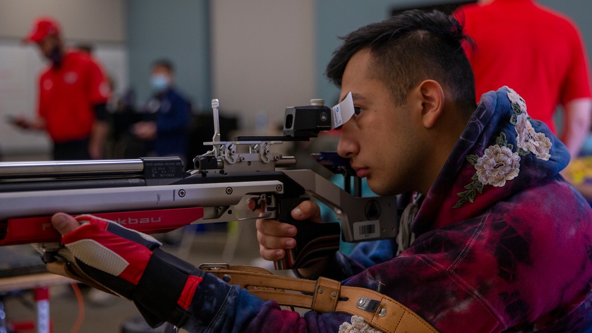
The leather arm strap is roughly 4.2 centimetres across.
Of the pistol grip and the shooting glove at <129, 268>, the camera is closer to the shooting glove.
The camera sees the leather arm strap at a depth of 110.0 centimetres.
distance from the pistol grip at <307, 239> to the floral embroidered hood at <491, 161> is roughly 32.8 centimetres
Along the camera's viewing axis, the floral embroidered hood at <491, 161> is 109.9 centimetres out.
